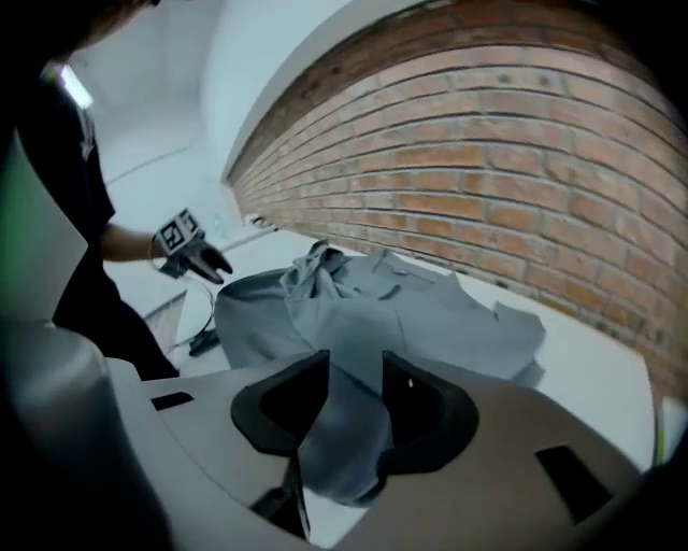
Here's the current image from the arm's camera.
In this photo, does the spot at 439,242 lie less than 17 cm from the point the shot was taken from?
No.

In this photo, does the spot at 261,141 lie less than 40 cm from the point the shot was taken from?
No.

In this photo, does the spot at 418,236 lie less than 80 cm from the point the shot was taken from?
Yes.

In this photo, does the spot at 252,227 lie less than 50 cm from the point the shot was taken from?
No.

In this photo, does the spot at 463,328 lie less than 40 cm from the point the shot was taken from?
Yes.

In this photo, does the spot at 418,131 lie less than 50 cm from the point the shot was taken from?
Yes.

